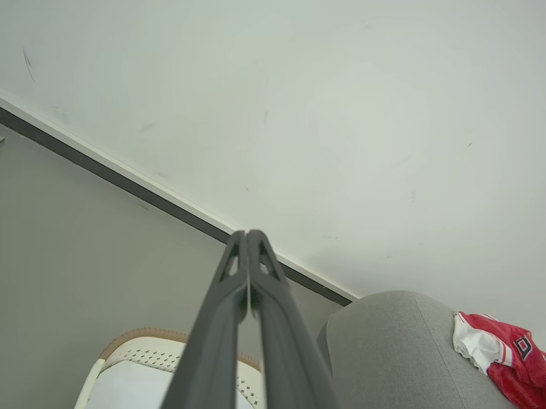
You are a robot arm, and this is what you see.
Input: what is distance of the spot at pixel <487, 53> to the camera
(in centimeters) Tell me briefly.
Output: Roughly 54.6 cm.
Input: Which one is deeper in the image, the spot at pixel <368, 204> or the spot at pixel <364, 80>? Answer in a sentence.
Output: The spot at pixel <368, 204> lies farther out.
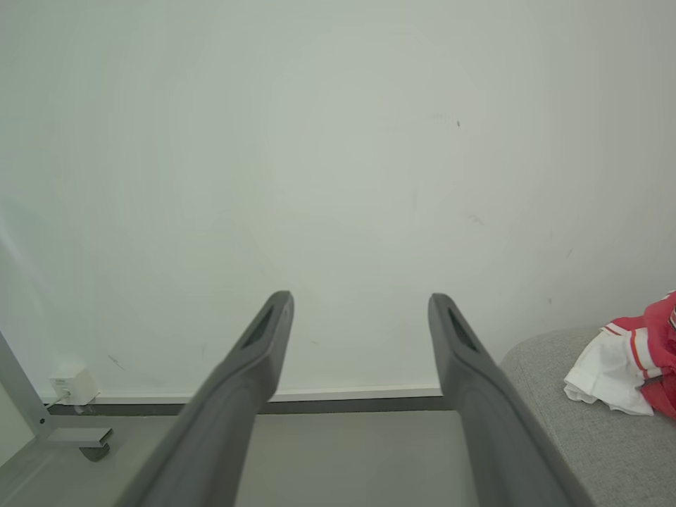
Input: what is distance of the spot at pixel <97, 186> to the camera
(in centimeters) Tell me briefly.
Output: Roughly 73.1 cm.
Input: Which one is deeper in the image, the spot at pixel <491, 294> or the spot at pixel <118, 439>? Answer in a sentence.
Output: The spot at pixel <118, 439> lies farther out.
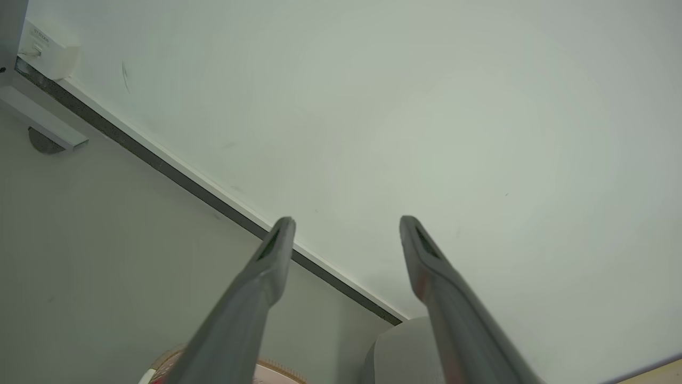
Input: what is distance of the spot at pixel <422, 202> to the camera
(in centimeters) Tell me briefly.
Output: Roughly 69.9 cm.
Input: Which one is deeper in the image, the spot at pixel <190, 166> or the spot at pixel <494, 303>? Answer in a sentence.
Output: The spot at pixel <494, 303> lies farther out.
